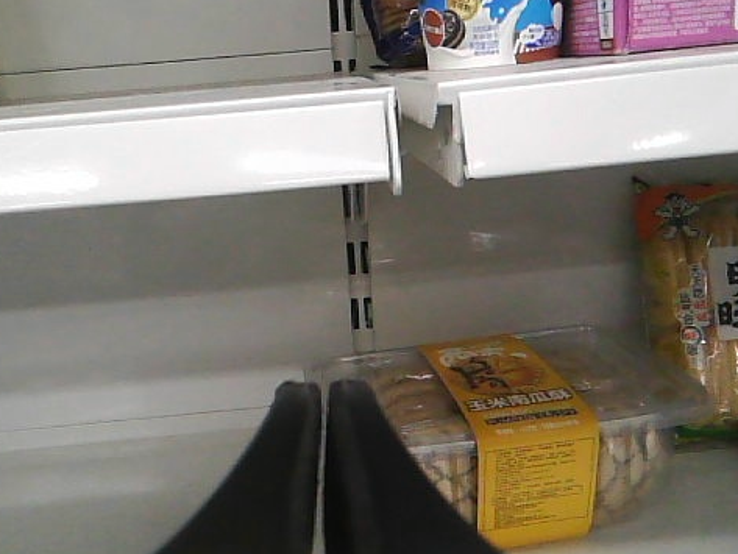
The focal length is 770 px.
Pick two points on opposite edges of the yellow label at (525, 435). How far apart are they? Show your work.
Actual size ≈ 15.2 cm
Edges: (494, 337), (558, 539)
Size in pixels = sqrt((558 - 494)^2 + (539 - 337)^2) = 212 px
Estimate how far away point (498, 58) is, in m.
0.373
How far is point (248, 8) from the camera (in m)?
0.590
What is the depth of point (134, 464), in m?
0.634
